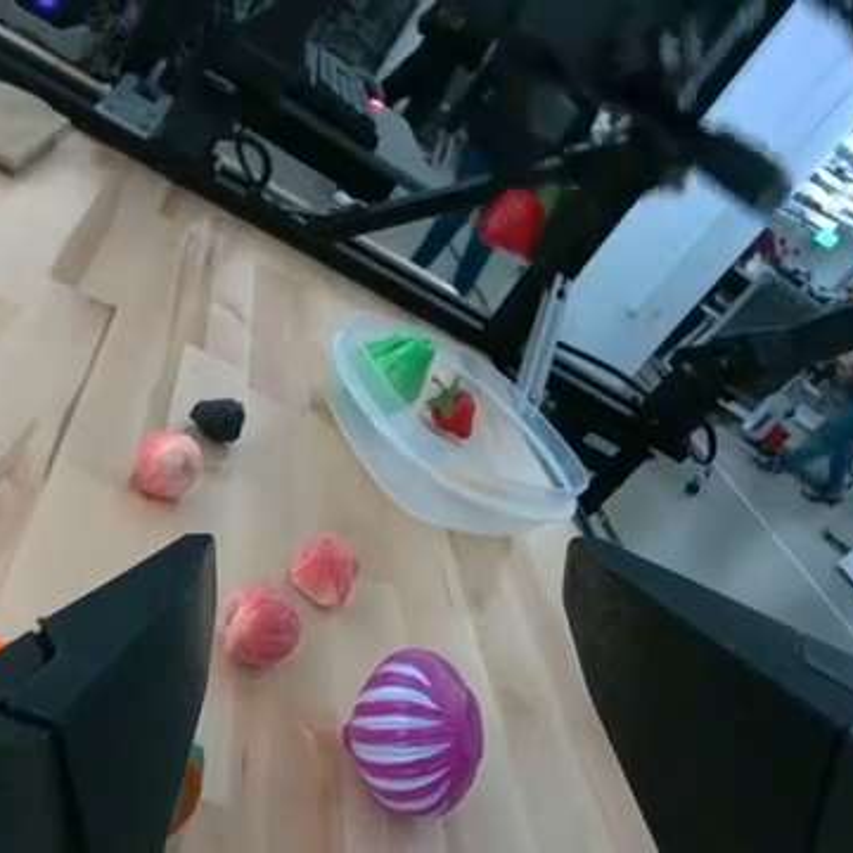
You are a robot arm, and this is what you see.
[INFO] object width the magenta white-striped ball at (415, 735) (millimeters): 46
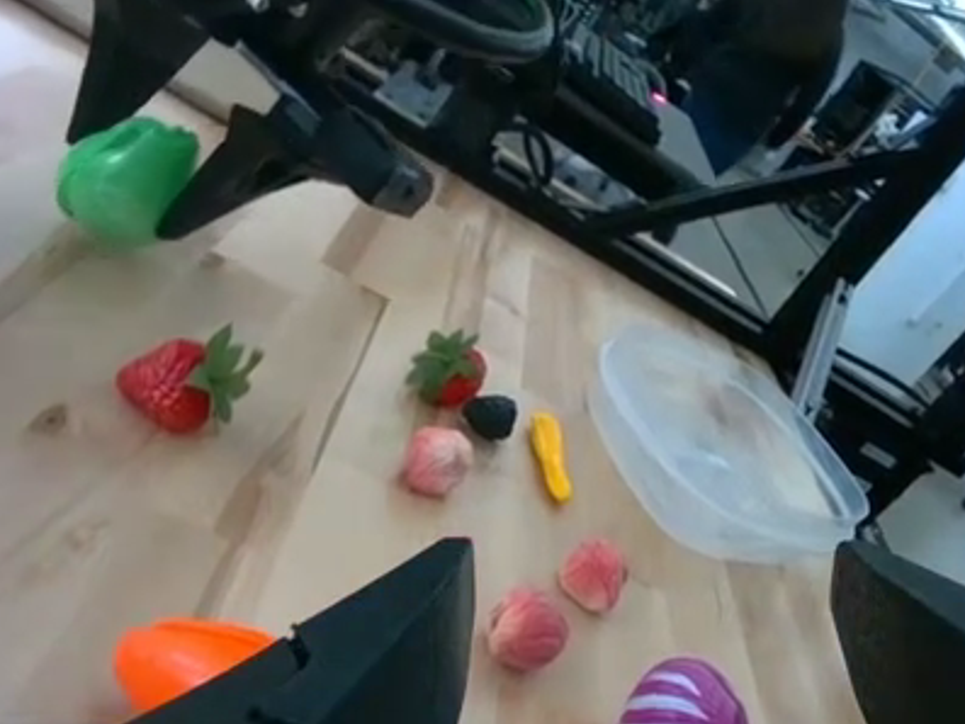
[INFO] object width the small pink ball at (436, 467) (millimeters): 26
